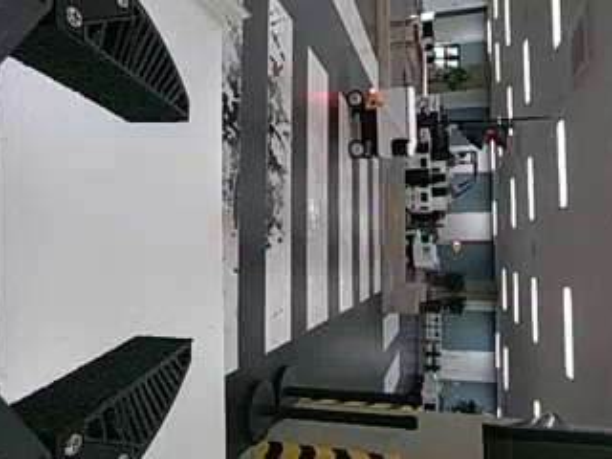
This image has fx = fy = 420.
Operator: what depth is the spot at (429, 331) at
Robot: 13.203 meters.
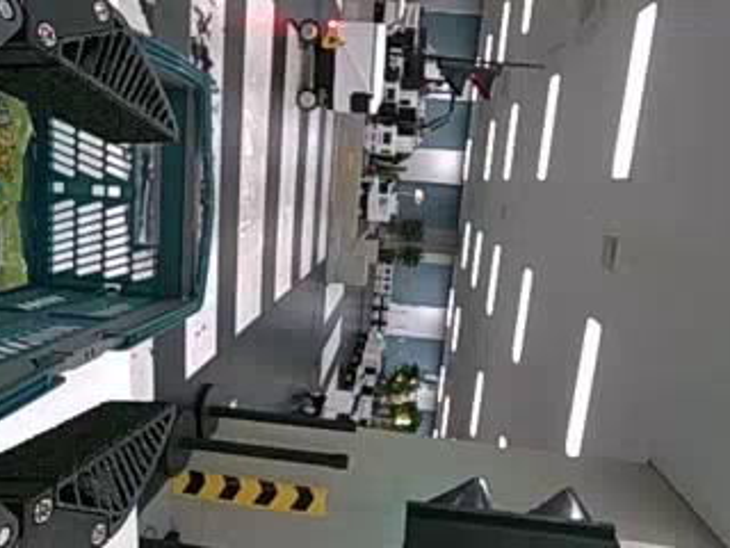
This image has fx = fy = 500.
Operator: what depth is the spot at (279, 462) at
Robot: 2.683 meters.
